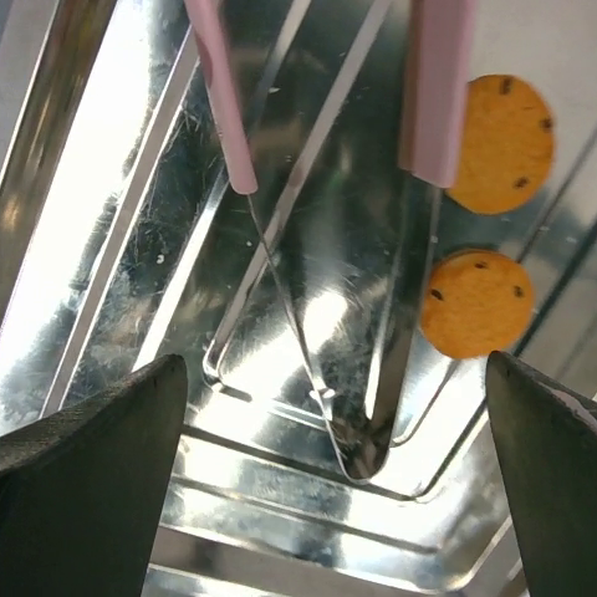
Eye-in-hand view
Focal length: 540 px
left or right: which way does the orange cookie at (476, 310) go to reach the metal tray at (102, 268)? Left.
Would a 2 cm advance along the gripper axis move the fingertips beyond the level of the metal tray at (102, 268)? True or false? False.
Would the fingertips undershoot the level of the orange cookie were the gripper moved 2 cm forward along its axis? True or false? True.
